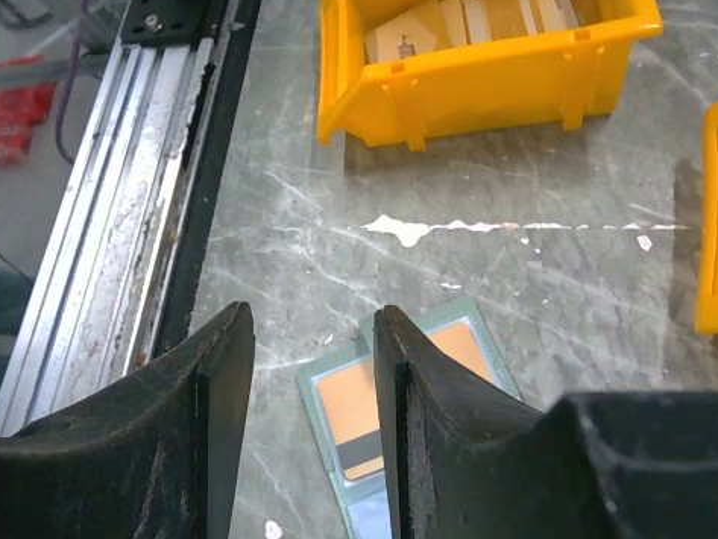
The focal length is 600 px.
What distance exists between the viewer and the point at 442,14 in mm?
376

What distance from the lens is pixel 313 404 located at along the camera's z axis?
32.1 centimetres

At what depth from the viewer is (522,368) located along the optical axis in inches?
12.15

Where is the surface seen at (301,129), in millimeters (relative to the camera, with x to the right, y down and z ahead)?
(-39, -93, 394)

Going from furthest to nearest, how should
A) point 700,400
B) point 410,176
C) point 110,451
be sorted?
point 410,176 > point 110,451 > point 700,400

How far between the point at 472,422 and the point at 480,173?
29.0 cm

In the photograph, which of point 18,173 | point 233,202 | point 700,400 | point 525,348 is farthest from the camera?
point 18,173

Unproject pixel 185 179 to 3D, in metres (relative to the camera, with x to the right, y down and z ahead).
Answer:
(-0.121, -0.063, 0.410)

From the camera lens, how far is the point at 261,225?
0.374 metres

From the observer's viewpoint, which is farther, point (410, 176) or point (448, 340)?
point (410, 176)

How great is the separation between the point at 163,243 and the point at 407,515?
0.323 meters

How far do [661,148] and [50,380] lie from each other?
0.387m

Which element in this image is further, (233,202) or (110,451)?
(233,202)

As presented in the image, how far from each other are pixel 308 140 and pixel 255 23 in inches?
5.08

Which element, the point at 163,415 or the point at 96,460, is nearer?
the point at 96,460

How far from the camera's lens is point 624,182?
1.085 ft

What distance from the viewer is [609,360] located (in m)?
0.301

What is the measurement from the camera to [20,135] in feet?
4.772

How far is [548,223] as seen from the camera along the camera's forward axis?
33.2 cm

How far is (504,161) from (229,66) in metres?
0.222

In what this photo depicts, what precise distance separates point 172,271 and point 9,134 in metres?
1.360

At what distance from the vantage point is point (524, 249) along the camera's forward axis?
33.0 centimetres

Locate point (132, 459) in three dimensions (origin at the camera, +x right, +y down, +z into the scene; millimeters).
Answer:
(-26, 22, 69)
